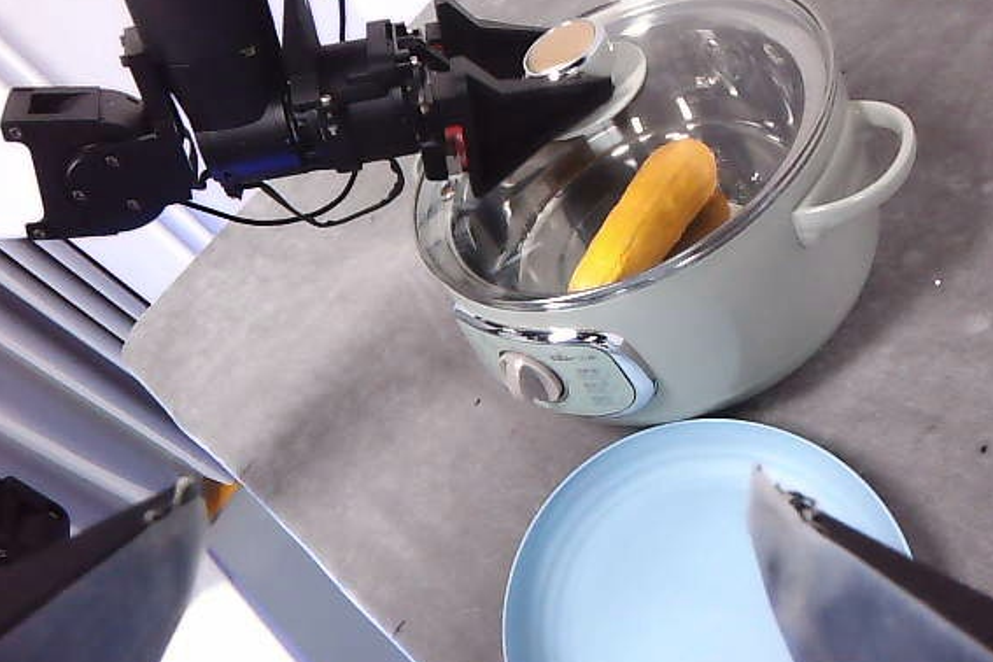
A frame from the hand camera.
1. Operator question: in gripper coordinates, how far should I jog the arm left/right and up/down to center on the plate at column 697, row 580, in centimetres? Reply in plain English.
To line the gripper up with the plate at column 697, row 580 in its own frame, it should move 11.0 centimetres to the right and 18.5 centimetres down.
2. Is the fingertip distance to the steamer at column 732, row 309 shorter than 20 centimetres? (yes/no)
No.
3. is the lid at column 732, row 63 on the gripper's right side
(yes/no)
Yes.
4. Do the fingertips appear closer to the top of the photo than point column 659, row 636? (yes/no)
Yes.
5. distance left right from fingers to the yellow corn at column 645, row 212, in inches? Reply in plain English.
The sideways correction needed to align the end effector with the yellow corn at column 645, row 212 is 3.7 inches to the right.
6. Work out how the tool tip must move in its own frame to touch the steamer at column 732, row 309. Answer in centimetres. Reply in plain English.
Measured from the fingertips in the gripper's own frame, the steamer at column 732, row 309 lies 12.0 centimetres to the right, 4.6 centimetres down and 24.4 centimetres forward.
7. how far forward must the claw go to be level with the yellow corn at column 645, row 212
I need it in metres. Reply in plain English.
Looking down the gripper's axis, the fingertips are behind the yellow corn at column 645, row 212 by 0.342 metres.
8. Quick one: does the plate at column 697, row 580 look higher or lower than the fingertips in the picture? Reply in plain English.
The plate at column 697, row 580 is lower in the picture.
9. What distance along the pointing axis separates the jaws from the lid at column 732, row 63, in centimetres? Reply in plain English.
Looking down the gripper's axis, the fingertips are behind the lid at column 732, row 63 by 37.3 centimetres.
